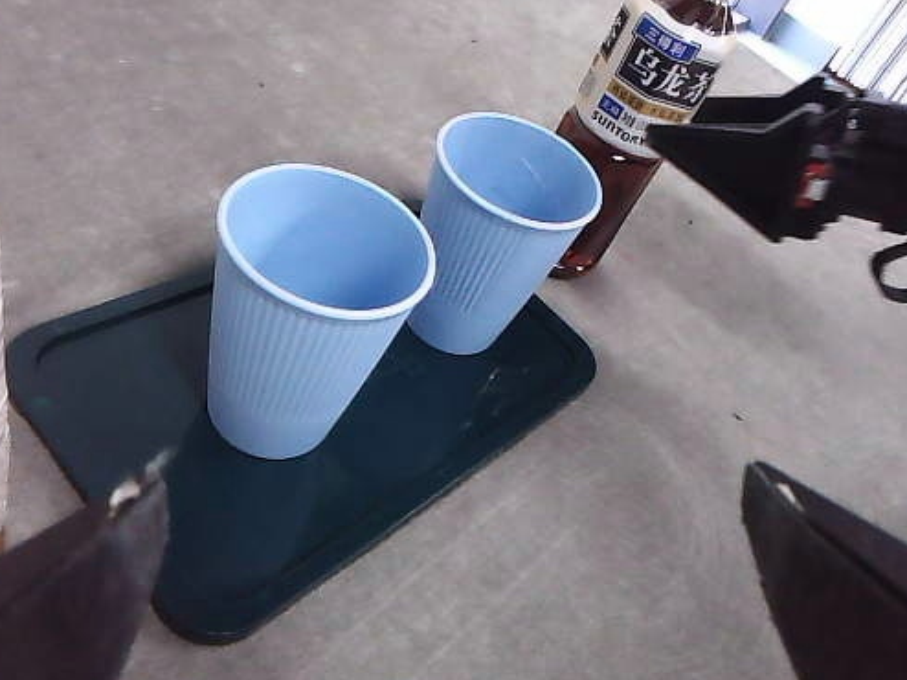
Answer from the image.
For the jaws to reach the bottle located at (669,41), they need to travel 10.6cm right, 4.2cm up and 33.2cm forward.
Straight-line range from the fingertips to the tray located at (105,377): 29.4cm.
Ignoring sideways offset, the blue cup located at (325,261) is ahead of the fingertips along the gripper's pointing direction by 25.1cm.
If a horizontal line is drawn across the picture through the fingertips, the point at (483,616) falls below it.
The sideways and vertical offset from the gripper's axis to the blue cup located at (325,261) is 6.0cm left and 4.8cm down.
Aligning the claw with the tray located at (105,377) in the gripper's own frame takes 15.7cm left and 9.5cm down.
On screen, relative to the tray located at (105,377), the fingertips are lower.
